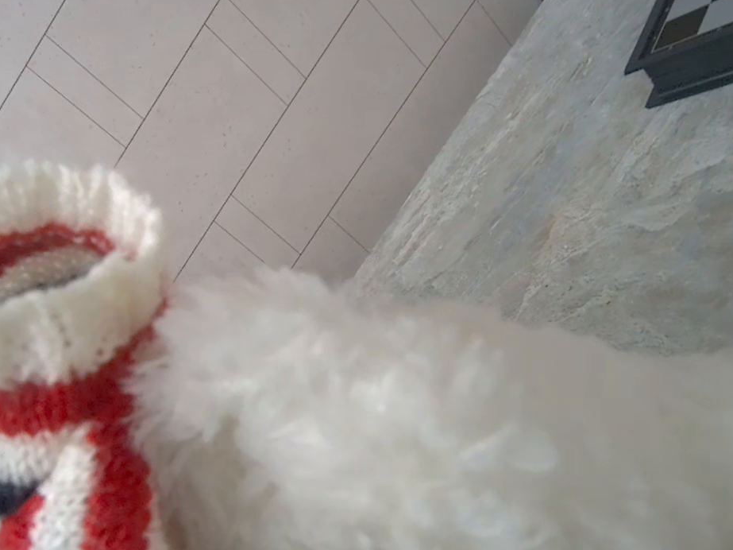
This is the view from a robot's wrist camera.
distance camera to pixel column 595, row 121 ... 0.559 m.
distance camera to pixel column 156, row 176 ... 0.623 m.
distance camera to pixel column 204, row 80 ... 0.637 m.
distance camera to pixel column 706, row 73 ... 0.490 m.
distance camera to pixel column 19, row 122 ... 0.546 m.
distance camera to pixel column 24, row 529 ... 0.060 m.
